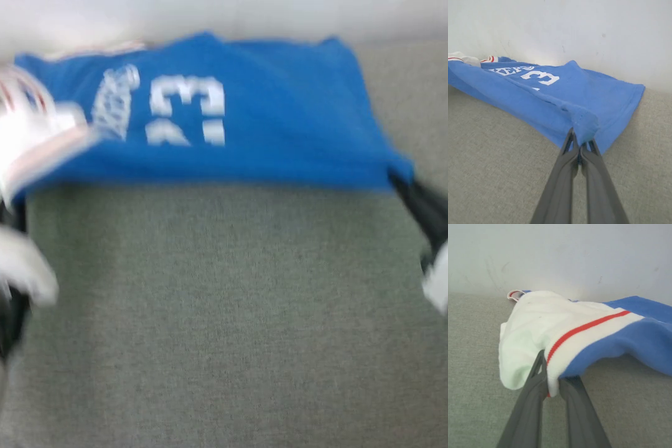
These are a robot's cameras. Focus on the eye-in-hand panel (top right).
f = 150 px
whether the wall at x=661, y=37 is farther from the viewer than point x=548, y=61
No
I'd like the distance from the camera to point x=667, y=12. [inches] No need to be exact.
11 inches from the camera.
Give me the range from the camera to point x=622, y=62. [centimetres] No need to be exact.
Maybe 39 centimetres.
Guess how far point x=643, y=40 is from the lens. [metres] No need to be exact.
Its depth is about 0.33 metres.
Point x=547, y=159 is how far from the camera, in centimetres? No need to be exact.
Point x=547, y=159 sits about 19 centimetres away.
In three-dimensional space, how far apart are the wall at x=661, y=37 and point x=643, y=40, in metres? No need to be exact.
About 0.04 metres, straight-line.
